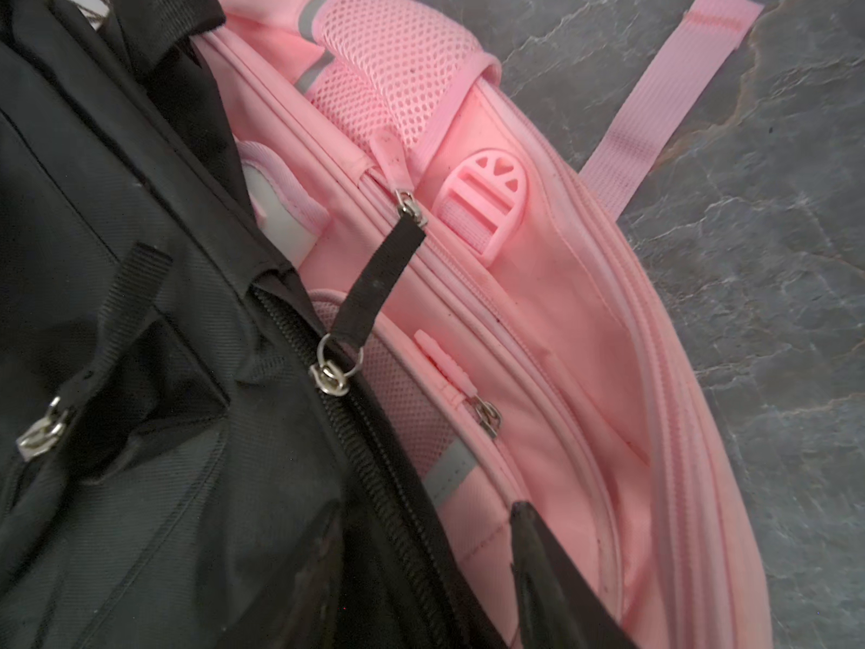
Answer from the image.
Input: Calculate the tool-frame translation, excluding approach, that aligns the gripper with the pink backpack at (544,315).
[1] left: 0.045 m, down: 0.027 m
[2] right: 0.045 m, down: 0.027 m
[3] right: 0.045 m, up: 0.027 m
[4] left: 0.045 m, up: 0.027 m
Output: 3
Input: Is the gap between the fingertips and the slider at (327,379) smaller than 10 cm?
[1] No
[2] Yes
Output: 2
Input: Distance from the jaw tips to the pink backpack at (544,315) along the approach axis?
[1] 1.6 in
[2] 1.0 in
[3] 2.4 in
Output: 3
